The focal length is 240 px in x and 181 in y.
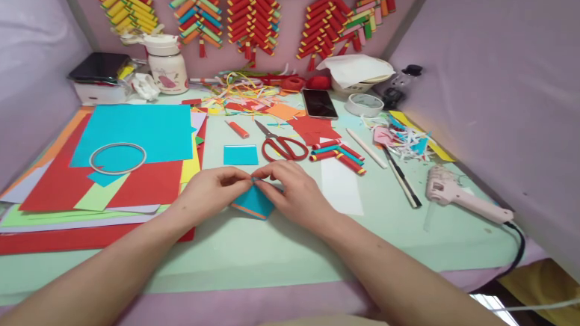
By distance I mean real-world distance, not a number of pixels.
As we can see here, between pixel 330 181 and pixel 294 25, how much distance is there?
477 mm

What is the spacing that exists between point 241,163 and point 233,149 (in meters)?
0.04

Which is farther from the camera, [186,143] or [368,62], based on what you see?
[368,62]

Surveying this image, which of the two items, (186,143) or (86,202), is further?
(186,143)

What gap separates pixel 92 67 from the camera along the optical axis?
481 millimetres

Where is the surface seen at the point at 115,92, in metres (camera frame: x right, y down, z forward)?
(-0.379, -0.202, 0.451)

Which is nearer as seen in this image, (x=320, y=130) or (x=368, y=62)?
(x=320, y=130)

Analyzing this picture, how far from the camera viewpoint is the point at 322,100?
69.1 centimetres

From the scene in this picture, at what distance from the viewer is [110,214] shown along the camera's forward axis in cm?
32.1

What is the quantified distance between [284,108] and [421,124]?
1.053 feet

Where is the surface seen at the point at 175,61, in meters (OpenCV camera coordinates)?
(-0.259, -0.305, 0.477)

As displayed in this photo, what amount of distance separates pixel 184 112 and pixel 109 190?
253 millimetres

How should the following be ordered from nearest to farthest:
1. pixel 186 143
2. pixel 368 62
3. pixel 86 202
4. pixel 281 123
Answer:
pixel 86 202 → pixel 186 143 → pixel 281 123 → pixel 368 62

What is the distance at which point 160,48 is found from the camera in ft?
1.43

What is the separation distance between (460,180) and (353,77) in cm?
37.6

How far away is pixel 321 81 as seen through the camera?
24.60 inches

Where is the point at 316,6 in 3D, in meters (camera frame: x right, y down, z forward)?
(0.063, -0.454, 0.475)

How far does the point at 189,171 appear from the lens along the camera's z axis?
0.39 meters

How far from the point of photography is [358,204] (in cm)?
42.6

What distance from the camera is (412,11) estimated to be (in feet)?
1.82

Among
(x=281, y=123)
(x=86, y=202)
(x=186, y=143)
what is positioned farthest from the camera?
(x=281, y=123)

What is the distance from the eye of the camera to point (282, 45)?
0.56 meters

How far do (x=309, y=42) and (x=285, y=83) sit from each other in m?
0.14
